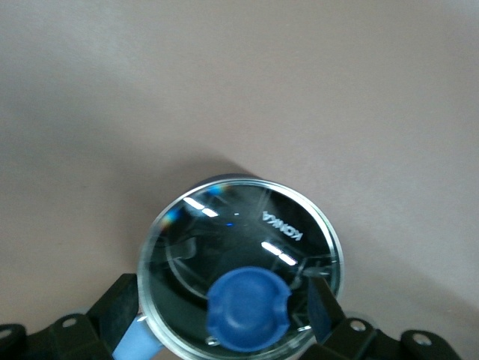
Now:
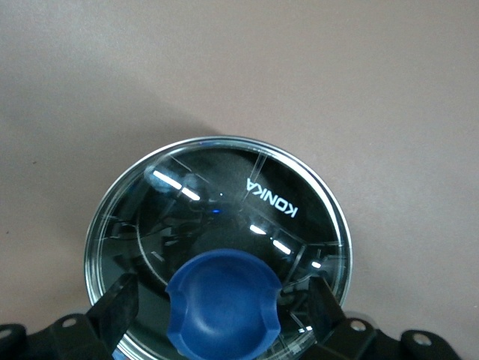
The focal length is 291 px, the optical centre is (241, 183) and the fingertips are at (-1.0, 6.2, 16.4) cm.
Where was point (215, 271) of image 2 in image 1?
[241, 283]
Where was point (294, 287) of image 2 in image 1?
[296, 292]
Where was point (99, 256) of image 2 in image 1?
[150, 268]
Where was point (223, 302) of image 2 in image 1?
[246, 305]
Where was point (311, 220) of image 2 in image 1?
[312, 241]
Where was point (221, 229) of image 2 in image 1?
[242, 248]
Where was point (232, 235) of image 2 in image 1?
[251, 253]
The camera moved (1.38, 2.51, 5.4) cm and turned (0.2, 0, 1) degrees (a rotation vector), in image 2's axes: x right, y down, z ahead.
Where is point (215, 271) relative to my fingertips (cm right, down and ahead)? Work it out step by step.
In image 1: (241, 283)
Lens distortion: small
Without the rotation = (241, 283) rotated by (-0.2, 0, -1) degrees = (243, 284)
Parallax in x = 243 - 215 = 28 px
Pixels from centre = 243 - 241 = 2 px
Depth = (focal length · move right - pixels from centre · move ahead) / parallax = (291 · 1.38 - 2 · 5.4) / 28 = (401.58 - 10.8) / 28 = 390.78 / 28 = 14.0 cm
Right of the camera = (x - centre x) · depth / focal length = (215 - 241) · 14.0 / 291 = -1.3 cm
Down from the camera = (y - centre y) · depth / focal length = (271 - 183) · 14.0 / 291 = 4.2 cm
From the fingertips = (right, down, depth) - fingertips = (-1.3, 4.2, 14.0) - (-1.0, 6.2, 16.4) = (-0.3, -2.0, -2.4) cm
Between the fingers? no
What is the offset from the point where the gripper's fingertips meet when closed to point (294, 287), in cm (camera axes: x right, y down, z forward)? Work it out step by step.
In image 1: (296, 292)
Lens distortion: small
Without the rotation = (296, 292) rotated by (-0.2, 0, -1) degrees = (298, 292)
Parallax in y = 292 - 287 = 5 px, too small to triangulate
Depth by eye ≈ 19.1 cm
Right of the camera = (x - centre x) · depth / focal length = (294 - 241) · 19.1 / 291 = 3.5 cm
Down from the camera = (y - centre y) · depth / focal length = (287 - 183) · 19.1 / 291 = 6.8 cm
From the fingertips = (right, down, depth) - fingertips = (3.5, 6.8, 19.1) - (-1.0, 6.2, 16.4) = (4.5, 0.6, 2.7) cm
Between the fingers? no
